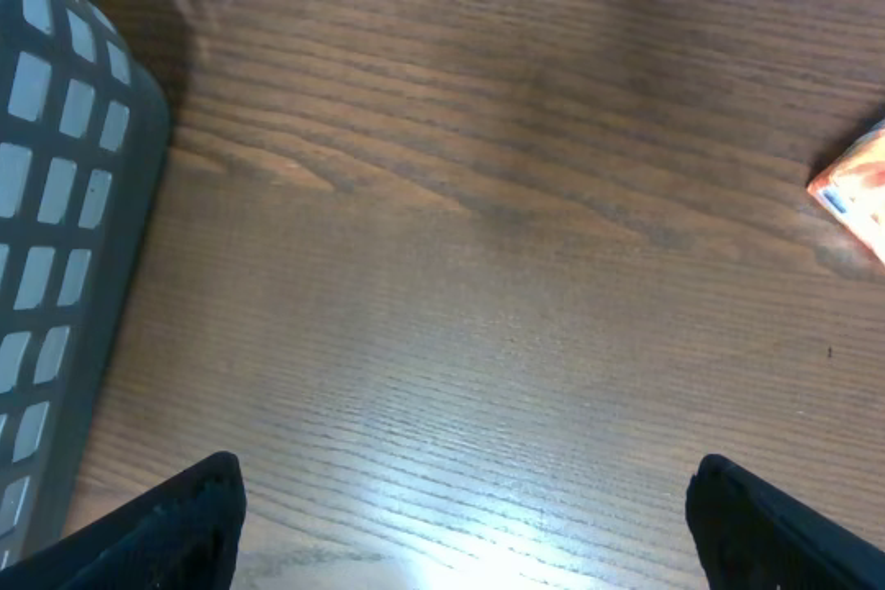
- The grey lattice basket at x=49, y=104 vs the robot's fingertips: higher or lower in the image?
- higher
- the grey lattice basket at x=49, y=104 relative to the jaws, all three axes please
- left: 6.1 inches / up: 2.0 inches / forward: 5.5 inches
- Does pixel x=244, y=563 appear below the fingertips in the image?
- yes
